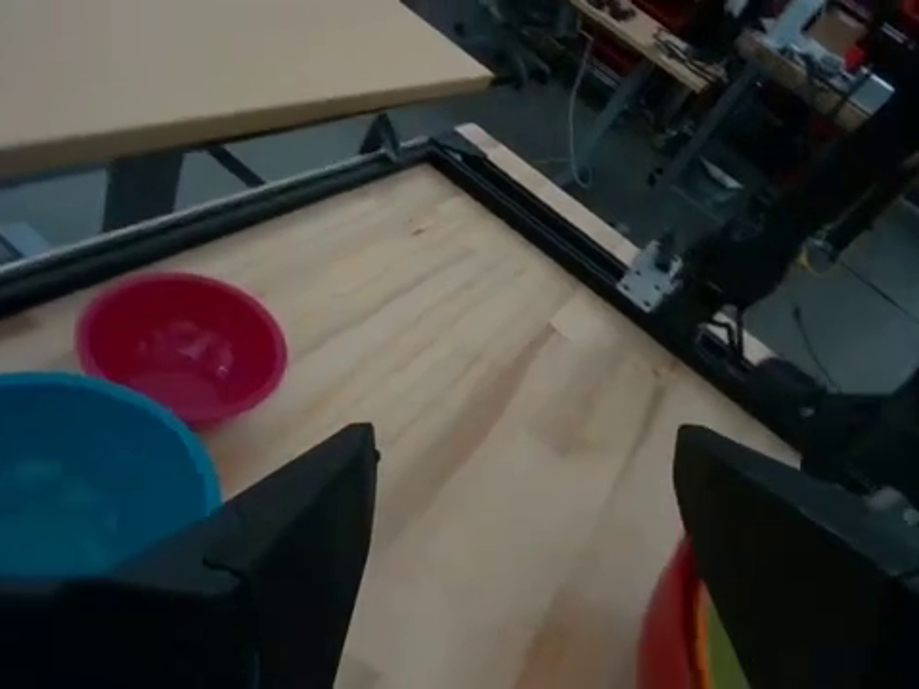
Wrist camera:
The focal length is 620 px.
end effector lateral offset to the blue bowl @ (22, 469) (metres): left 0.241
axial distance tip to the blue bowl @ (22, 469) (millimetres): 170
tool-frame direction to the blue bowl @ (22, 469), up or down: down
